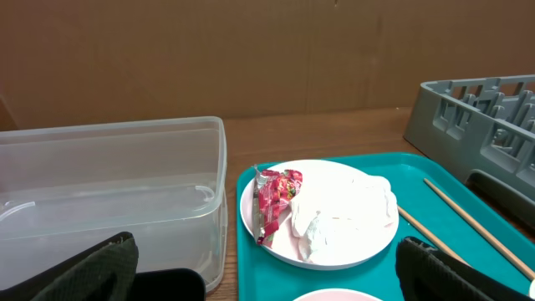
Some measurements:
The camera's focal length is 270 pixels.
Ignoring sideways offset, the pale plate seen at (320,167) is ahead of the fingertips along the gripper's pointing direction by 27.7 cm.
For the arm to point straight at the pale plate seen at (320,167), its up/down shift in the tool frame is 12.4 cm down.
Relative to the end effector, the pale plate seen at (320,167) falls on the right.
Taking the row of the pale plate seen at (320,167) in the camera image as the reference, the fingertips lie below it.
